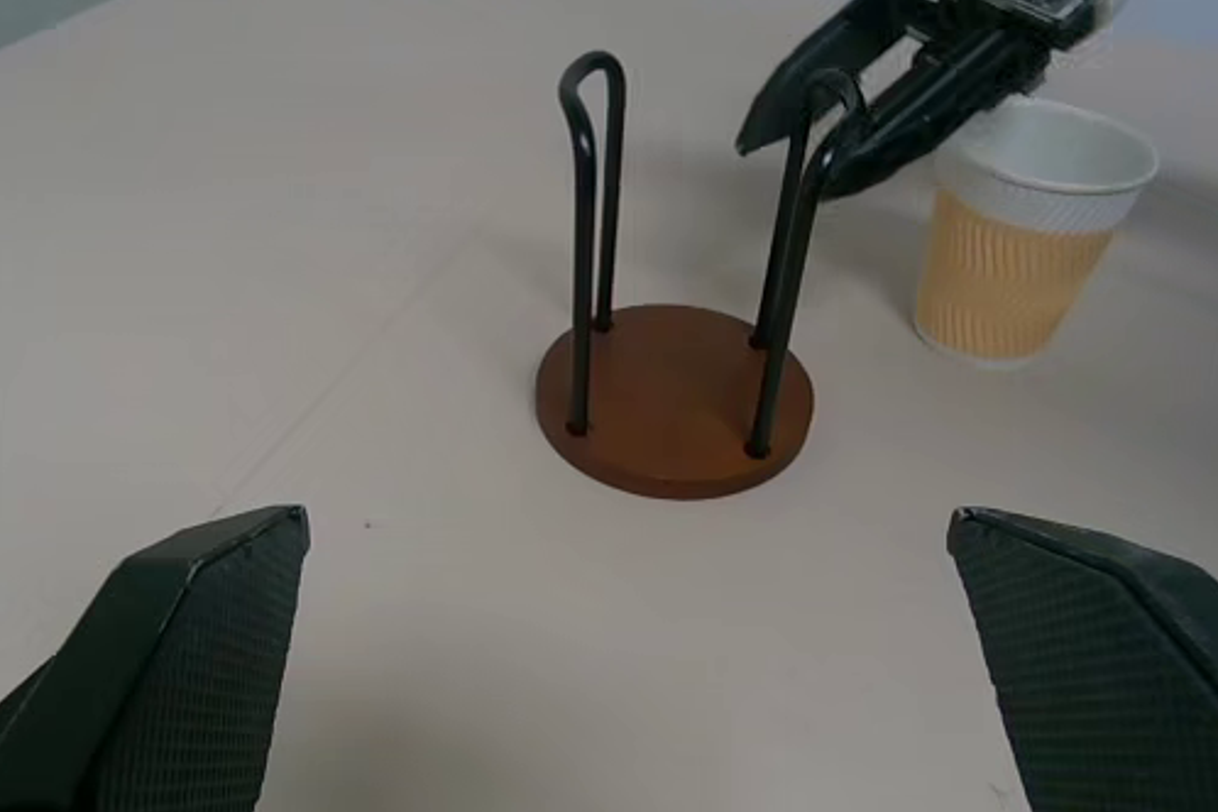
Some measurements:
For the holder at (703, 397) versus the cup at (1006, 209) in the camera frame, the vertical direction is down.
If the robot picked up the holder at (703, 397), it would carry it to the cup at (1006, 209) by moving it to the right in the frame.
